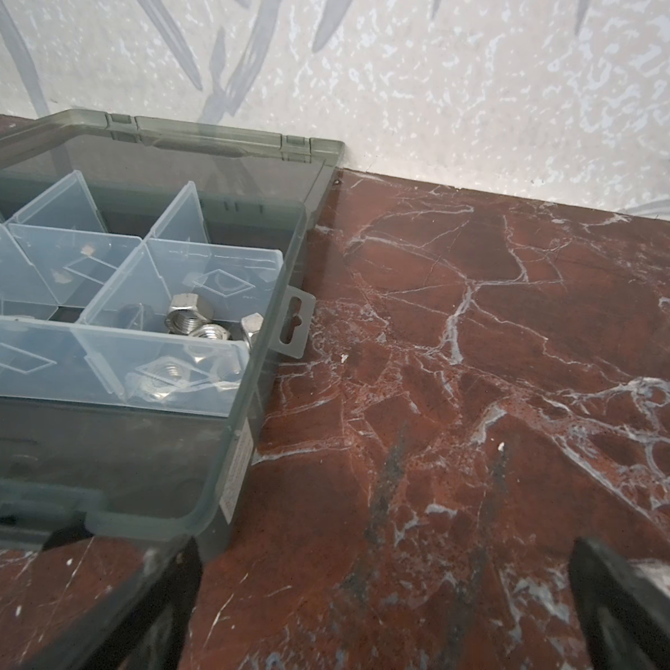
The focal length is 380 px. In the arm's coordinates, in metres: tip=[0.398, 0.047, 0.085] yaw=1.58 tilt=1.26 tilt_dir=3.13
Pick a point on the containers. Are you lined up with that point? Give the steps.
Containers: pixel (32, 243)
Going straight down, the gripper lands at: (361, 622)
Offset right in the picture ≈ -0.183 m
Offset up in the picture ≈ 0.147 m
Picture right, in the arm's axes = (cos(yaw), sin(yaw)) = (cos(1.58), sin(1.58)) = (-0.009, 1.000)
Picture up, in the arm's axes = (-sin(yaw), cos(yaw)) = (-1.000, -0.009)
Move = offset right * picture right + offset up * picture up = -0.183 * (-0.009, 1.000) + 0.147 * (-1.000, -0.009) = (-0.145, -0.184) m
Goal = tip + move = (0.398, 0.047) + (-0.145, -0.184) = (0.253, -0.137) m
Length of the move = sqrt((-0.145)^2 + (-0.184)^2) = 0.234 m
Lined up (within 0.02 m)? 0.234 >= 0.02, so no
